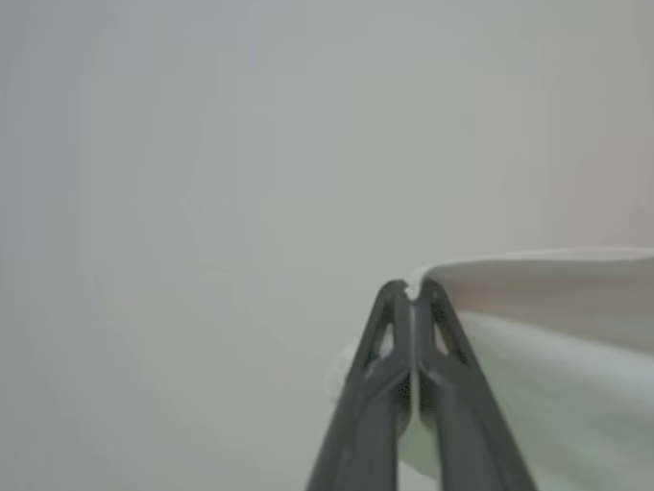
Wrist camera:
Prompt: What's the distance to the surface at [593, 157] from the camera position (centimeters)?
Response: 36.8 centimeters

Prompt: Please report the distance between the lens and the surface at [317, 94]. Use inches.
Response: 15.1 inches

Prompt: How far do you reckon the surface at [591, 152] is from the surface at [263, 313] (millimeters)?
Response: 308 millimeters

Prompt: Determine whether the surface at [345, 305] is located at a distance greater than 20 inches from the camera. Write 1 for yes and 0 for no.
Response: 0

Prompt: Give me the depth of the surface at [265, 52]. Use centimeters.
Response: 38.6 centimeters

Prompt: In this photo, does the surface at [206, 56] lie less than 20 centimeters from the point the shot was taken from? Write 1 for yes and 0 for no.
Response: 0

